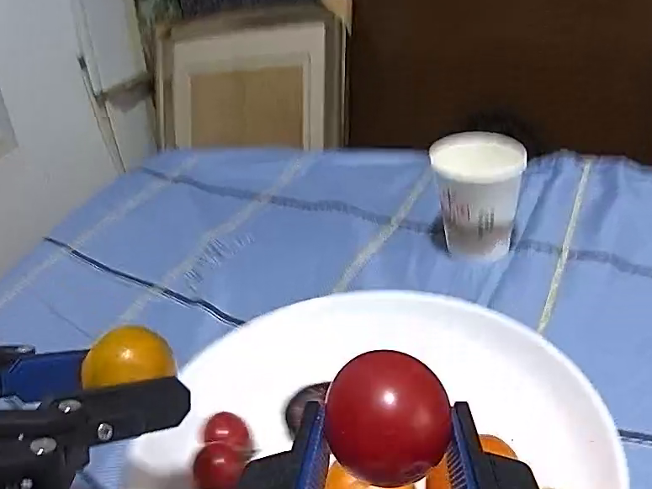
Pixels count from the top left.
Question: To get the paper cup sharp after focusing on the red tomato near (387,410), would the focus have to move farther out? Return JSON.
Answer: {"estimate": "yes"}

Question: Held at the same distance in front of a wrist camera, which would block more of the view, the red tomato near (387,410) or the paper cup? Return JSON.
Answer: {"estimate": "the paper cup"}

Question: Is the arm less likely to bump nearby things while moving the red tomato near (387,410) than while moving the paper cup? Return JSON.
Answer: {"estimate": "yes"}

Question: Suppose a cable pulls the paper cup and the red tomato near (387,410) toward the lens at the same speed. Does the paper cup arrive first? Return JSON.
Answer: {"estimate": "no"}

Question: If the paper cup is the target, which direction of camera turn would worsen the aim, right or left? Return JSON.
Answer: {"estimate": "left"}

